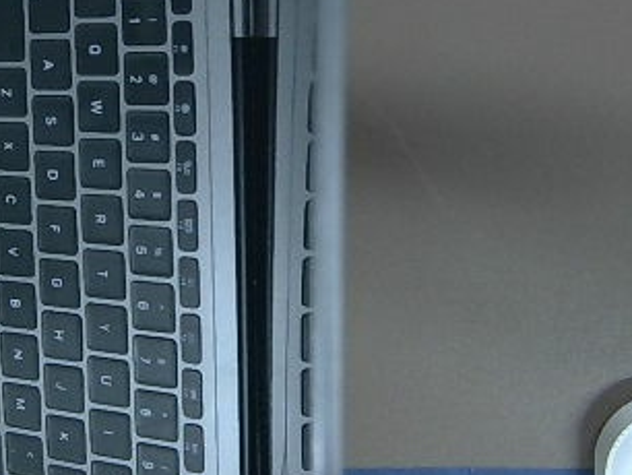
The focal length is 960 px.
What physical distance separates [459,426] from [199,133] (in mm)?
160

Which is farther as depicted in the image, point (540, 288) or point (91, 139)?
point (540, 288)

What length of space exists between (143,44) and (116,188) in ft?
0.189

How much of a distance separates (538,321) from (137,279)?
0.161 m

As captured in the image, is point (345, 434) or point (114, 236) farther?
point (345, 434)

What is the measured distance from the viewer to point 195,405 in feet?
1.275

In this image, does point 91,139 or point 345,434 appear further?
point 345,434

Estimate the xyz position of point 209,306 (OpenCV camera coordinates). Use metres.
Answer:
(-0.042, 0.028, 0.382)

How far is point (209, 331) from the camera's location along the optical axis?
384 mm

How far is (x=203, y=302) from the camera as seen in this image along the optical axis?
38.1 cm

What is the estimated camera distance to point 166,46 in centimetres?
36.3

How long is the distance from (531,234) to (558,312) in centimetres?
3.4

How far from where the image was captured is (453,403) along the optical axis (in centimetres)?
40.1

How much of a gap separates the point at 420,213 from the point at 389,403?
0.261ft

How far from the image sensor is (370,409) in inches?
15.78

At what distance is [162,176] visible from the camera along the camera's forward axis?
0.372 m

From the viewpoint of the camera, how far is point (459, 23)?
370 mm

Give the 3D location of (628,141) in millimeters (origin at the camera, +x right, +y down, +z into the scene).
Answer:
(121, -38, 381)

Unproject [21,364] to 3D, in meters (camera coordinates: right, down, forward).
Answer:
(-0.119, 0.052, 0.386)

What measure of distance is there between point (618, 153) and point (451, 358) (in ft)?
0.341

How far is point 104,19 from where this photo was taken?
0.360 metres
